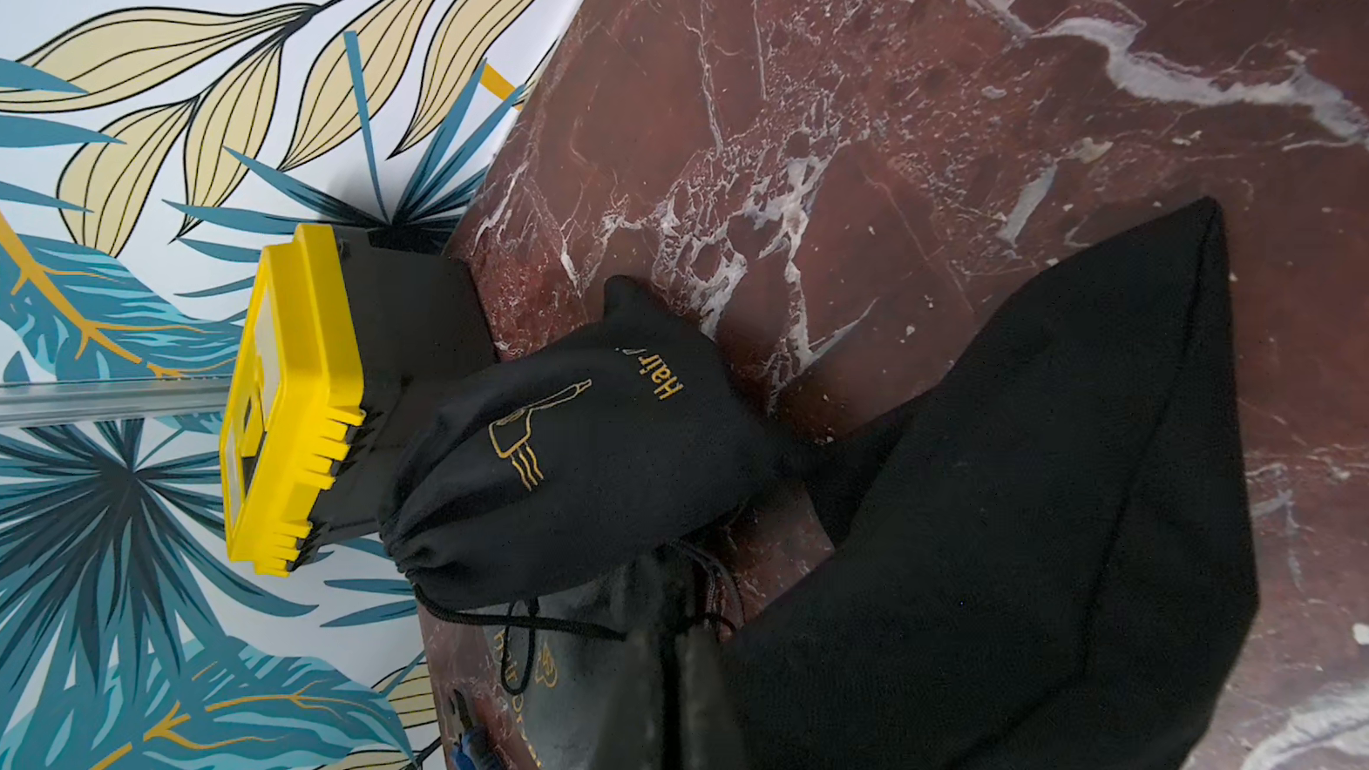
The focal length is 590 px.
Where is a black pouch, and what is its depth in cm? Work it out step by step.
Pixel: (596, 447)
Edge pixels: (411, 579), (722, 362)
Size in pixels = sqrt((722 - 411)**2 + (579 - 362)**2) = 379 px
Actual size ~ 19.7 cm
Depth = focal length * actual size / size in pixels = 590 * 19.7 / 379 = 30.7 cm
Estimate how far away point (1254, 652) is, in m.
0.198
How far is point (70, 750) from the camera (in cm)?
54.6
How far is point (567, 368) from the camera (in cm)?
33.9
